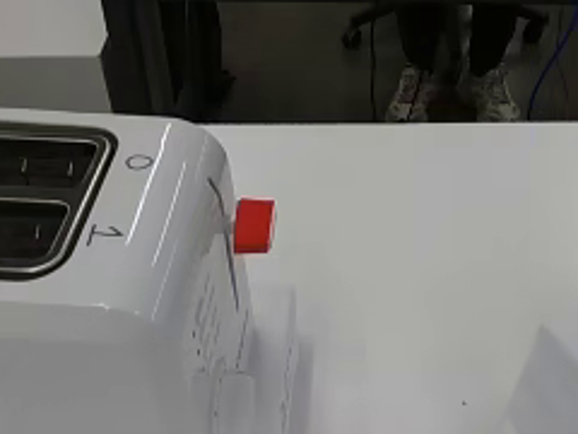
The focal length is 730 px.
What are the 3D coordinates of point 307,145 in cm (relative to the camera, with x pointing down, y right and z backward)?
(-7.3, 1.9, -75.5)

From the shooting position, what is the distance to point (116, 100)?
1.484m

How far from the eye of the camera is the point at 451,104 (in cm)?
222.6

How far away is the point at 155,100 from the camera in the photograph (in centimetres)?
157.0

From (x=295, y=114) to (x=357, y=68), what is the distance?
32.5 centimetres

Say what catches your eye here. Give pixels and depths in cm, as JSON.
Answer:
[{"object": "white two-slot toaster", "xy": [44, 317], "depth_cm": 30.0}]

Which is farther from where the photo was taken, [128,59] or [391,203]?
[128,59]

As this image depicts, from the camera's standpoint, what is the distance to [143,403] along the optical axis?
0.332 metres

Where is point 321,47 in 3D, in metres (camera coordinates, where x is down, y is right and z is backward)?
(-0.580, 0.110, -2.530)

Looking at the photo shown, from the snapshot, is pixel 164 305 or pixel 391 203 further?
pixel 391 203

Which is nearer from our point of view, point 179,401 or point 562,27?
point 179,401

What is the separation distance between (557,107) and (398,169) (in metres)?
1.695

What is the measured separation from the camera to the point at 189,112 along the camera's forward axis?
78.80 inches

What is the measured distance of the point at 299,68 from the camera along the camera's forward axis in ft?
8.004

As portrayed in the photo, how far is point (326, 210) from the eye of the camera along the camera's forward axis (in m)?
0.682

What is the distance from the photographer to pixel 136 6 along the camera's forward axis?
4.511ft

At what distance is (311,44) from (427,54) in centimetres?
52.0

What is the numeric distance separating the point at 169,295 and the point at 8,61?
1294 millimetres
